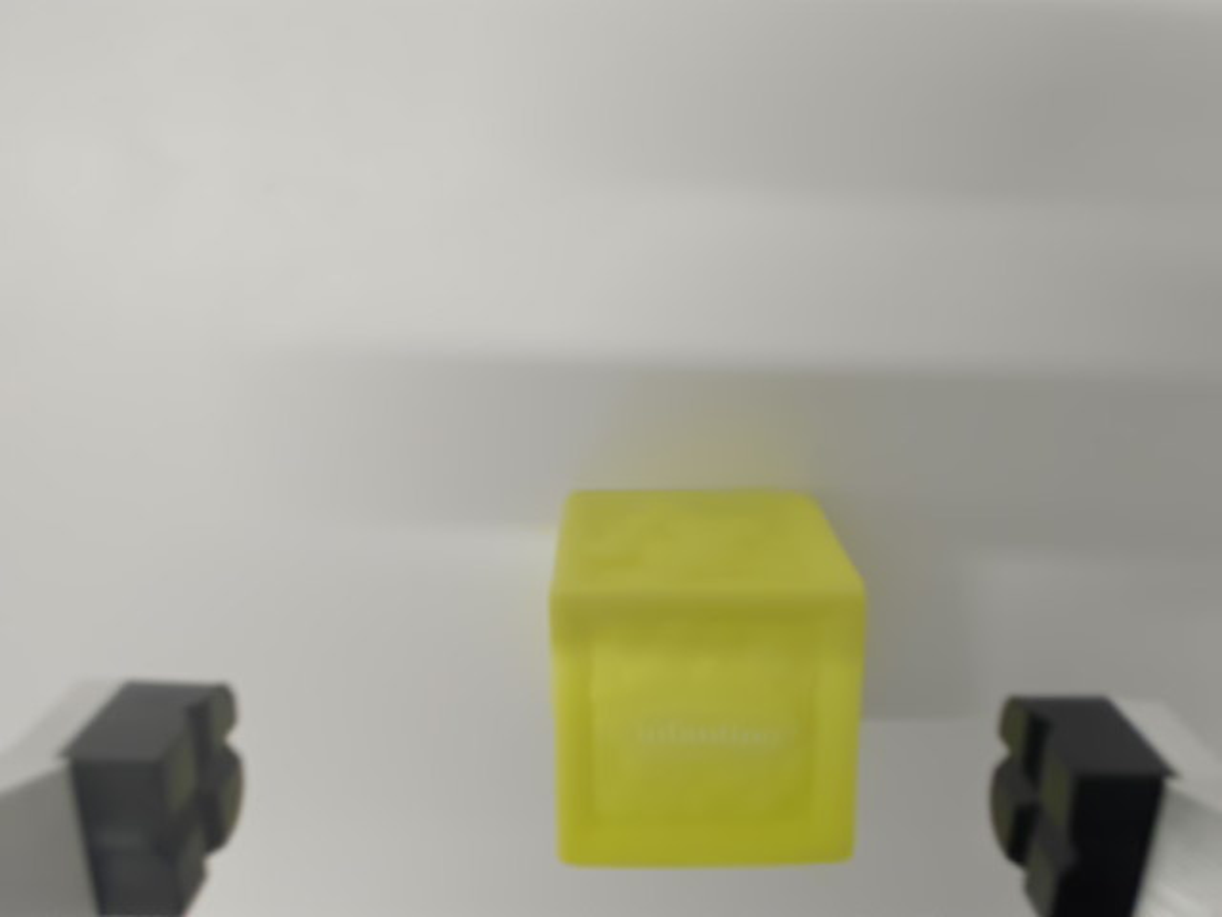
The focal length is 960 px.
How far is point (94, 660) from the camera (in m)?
0.22
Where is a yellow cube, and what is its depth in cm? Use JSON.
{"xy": [711, 606], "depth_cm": 16.2}
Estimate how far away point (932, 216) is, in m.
0.20
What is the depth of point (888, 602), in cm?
21.8
